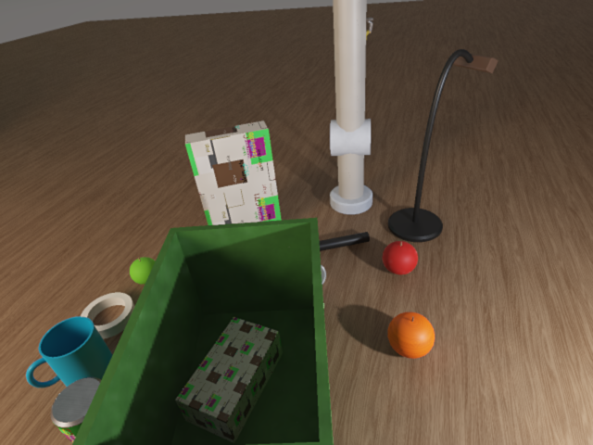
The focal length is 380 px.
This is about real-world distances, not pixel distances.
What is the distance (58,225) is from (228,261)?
71.5cm

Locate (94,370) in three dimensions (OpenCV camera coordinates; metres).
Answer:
(-0.357, 0.261, 0.673)

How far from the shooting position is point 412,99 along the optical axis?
170.1 centimetres

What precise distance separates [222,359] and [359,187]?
1.908 feet

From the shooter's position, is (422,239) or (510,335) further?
(422,239)

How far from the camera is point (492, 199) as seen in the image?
103.0cm

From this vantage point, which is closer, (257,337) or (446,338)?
(257,337)

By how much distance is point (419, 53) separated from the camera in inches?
92.05

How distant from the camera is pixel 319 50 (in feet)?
8.68

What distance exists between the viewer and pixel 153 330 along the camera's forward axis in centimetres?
55.1

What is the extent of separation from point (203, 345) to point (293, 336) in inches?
6.80

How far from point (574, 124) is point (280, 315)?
50.81 inches

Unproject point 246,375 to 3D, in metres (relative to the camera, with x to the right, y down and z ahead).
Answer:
(-0.079, 0.240, 0.596)

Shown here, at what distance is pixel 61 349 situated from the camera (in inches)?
27.59

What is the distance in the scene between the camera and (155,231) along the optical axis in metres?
1.05

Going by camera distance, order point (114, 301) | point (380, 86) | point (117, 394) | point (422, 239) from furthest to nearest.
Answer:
point (380, 86) → point (422, 239) → point (114, 301) → point (117, 394)

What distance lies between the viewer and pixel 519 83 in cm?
174.0
